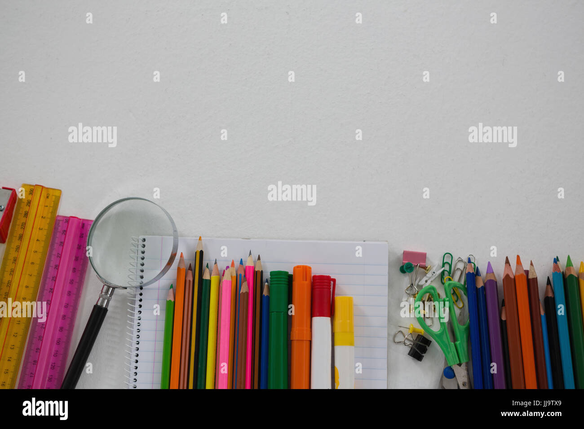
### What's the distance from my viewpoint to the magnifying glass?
~58.7 centimeters

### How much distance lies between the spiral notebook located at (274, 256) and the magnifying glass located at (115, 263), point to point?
~13.5 centimeters

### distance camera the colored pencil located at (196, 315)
~57.5 centimeters

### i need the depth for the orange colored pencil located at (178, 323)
~57.3 centimeters

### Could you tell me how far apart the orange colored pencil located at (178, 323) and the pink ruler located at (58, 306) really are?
~10.7 centimeters

